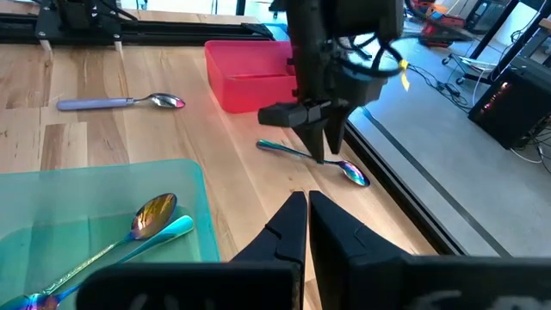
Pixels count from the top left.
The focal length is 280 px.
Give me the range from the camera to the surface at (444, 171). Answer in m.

roughly 1.880 m

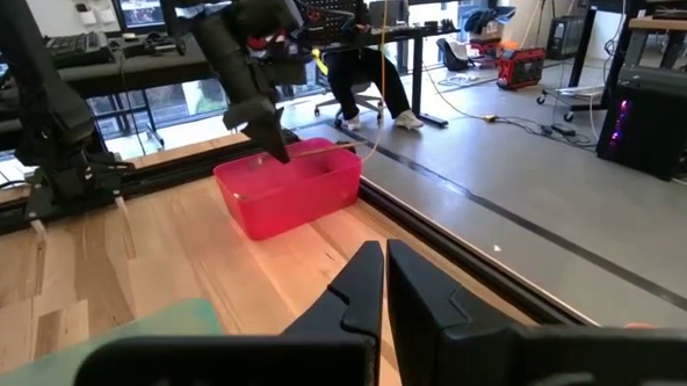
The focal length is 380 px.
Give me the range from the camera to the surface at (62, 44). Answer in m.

roughly 0.960 m

